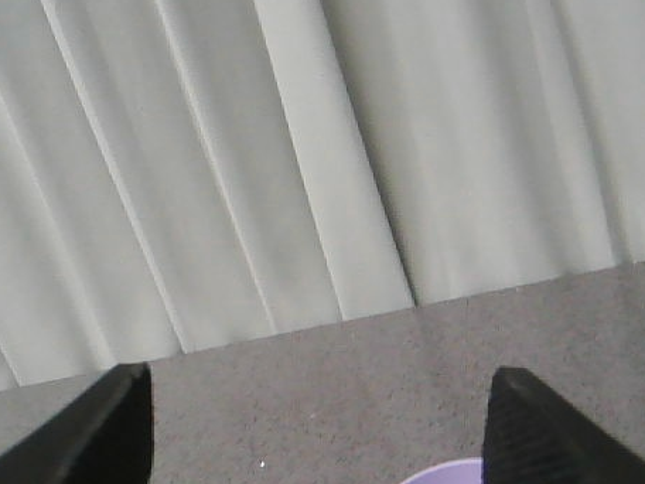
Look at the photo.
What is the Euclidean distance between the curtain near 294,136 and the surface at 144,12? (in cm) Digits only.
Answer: 21.6
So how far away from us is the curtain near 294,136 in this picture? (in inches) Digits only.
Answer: 31.5
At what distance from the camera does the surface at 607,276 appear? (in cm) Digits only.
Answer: 77.0
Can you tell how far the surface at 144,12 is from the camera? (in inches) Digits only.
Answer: 30.9
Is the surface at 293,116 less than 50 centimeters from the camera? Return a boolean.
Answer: false
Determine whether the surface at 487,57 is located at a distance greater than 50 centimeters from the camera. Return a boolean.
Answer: true
